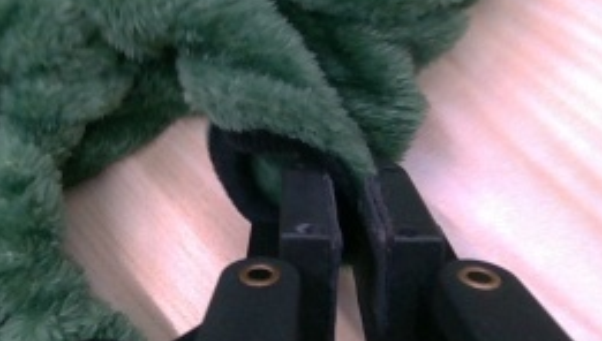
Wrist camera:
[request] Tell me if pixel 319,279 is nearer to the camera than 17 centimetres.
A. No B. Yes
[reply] B.
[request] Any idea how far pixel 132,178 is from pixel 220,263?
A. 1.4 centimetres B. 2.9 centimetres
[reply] B.
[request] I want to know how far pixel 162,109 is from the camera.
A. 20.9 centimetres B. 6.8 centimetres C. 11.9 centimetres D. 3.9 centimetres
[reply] C.
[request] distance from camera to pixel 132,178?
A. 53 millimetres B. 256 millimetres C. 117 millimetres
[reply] C.
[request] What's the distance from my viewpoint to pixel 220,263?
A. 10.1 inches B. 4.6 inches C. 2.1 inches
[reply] B.
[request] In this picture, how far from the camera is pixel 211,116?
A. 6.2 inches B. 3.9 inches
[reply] B.
